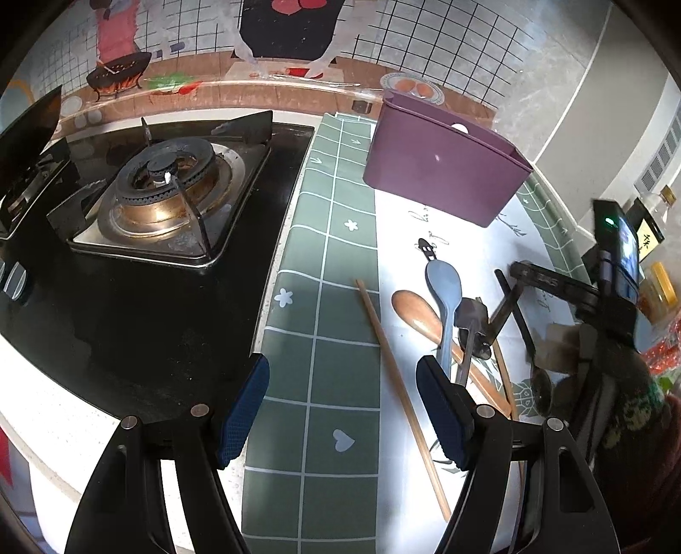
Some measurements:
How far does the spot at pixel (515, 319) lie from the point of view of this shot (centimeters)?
23.1 cm
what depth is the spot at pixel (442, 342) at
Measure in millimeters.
196 mm
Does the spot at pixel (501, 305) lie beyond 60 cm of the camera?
no
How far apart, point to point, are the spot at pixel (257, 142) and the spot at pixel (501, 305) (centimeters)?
33.9 cm
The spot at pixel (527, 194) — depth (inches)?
16.2 in
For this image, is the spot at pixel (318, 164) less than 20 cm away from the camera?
no
